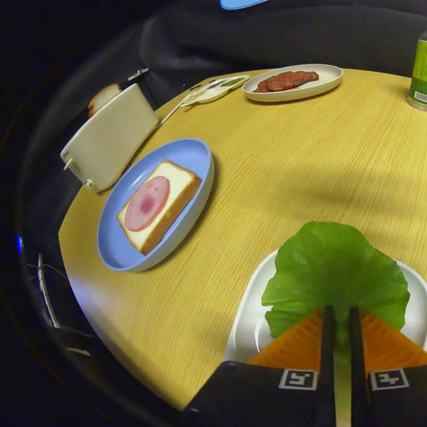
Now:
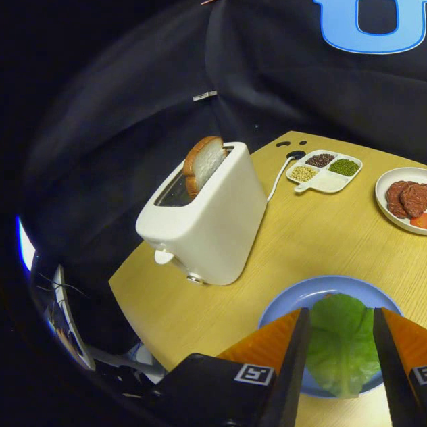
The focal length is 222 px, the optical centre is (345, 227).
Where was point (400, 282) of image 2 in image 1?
[241, 141]
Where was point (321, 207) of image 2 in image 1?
[200, 111]
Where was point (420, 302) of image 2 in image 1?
[257, 153]
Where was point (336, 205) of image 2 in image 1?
[212, 106]
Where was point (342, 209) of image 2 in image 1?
[216, 107]
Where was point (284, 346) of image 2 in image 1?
on the gripper
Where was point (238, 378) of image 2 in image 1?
on the gripper
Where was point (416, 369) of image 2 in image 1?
on the gripper
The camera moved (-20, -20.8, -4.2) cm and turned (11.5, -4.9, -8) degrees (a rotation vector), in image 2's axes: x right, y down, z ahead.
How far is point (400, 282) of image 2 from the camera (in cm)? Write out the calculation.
In image 1: (241, 141)
Lens distortion: too large to triangulate
Depth ≈ 35.1 cm
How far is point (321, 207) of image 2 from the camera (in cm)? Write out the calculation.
In image 1: (200, 111)
Lens distortion: too large to triangulate
Depth ≈ 46.8 cm
